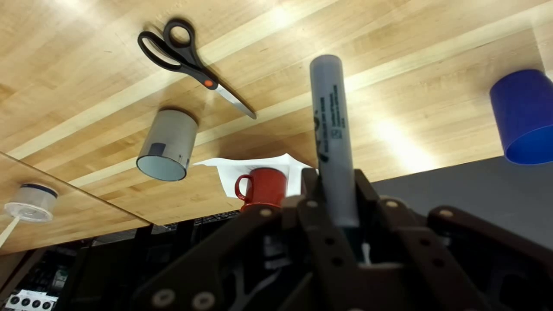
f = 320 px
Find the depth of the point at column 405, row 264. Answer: 9.5 centimeters
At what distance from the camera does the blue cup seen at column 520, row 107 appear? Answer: 36.6 centimeters
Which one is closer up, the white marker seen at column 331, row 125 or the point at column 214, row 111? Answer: the white marker seen at column 331, row 125
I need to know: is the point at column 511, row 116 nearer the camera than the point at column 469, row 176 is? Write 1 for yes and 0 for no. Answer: 1
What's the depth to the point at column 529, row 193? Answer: 143.7 centimeters
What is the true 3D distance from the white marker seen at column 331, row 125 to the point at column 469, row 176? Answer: 164.6 centimeters
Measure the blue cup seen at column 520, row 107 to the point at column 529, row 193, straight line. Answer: 139.5 centimeters
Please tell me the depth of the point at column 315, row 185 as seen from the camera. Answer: 14.5 centimeters
